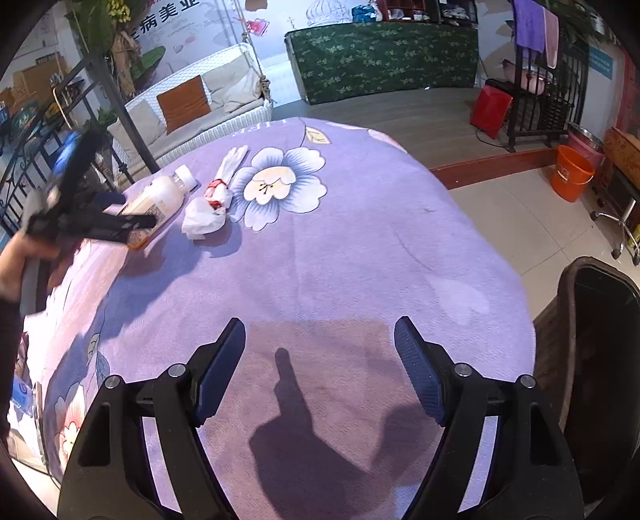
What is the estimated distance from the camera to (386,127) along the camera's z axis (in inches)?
53.66

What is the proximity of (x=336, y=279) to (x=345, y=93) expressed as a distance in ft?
7.28

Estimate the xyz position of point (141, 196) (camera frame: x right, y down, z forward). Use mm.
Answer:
(-250, -87, 267)

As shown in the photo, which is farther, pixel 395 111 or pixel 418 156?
pixel 395 111

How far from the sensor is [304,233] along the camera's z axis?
23.3 cm

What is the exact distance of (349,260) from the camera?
19.6cm

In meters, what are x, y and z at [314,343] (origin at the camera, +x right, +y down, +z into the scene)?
(-0.005, 0.055, 0.157)

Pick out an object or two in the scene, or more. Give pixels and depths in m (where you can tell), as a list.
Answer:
- white wicker sofa [215, 131]: 1.098 m
- orange bucket [569, 172]
- black metal railing [51, 132]
- dark trash bin [600, 359]
- red box [490, 105]: 1.026 m
- green-covered counter [380, 61]: 1.599 m

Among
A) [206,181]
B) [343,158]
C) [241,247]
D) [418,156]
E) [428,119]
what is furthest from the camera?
[428,119]

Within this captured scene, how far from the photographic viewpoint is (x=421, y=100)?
5.270 feet

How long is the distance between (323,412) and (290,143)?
0.32 m

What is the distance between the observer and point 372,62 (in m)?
1.60

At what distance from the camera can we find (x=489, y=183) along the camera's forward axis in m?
1.09

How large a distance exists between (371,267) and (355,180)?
0.383 feet

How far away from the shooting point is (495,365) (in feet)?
0.37

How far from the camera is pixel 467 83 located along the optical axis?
1750 millimetres

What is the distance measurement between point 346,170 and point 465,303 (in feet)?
0.64

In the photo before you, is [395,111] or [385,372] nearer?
[385,372]
